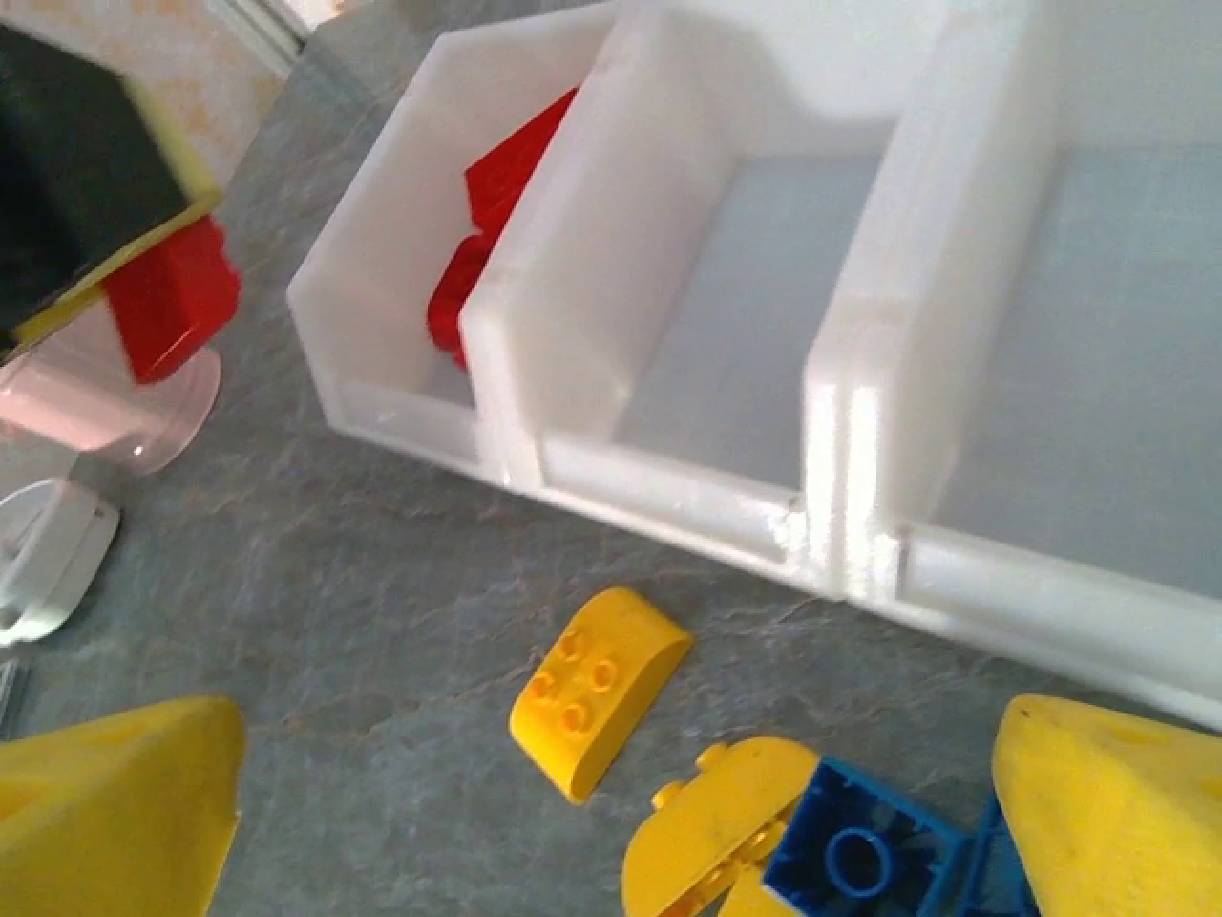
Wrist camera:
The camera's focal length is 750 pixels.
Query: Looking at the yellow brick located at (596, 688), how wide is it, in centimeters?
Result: 3.6
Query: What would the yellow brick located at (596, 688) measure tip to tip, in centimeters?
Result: 6.1
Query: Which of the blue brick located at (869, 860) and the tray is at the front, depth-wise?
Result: blue brick
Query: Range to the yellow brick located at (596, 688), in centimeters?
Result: 22.5
